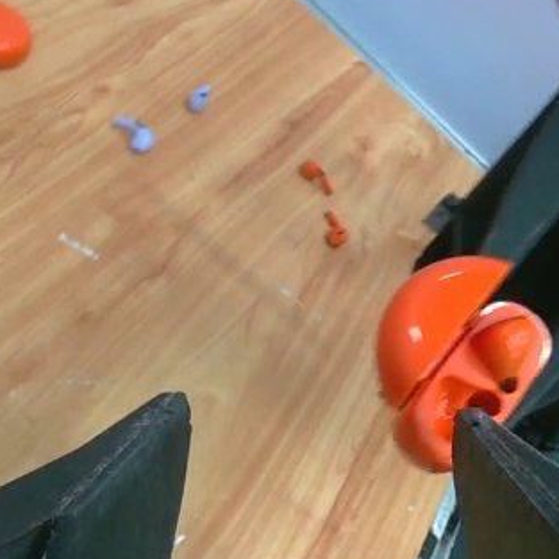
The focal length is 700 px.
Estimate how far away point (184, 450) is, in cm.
14.6
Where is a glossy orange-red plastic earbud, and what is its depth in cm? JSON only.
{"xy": [452, 356], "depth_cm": 16.3}
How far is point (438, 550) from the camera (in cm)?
47.0
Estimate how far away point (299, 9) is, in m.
0.661
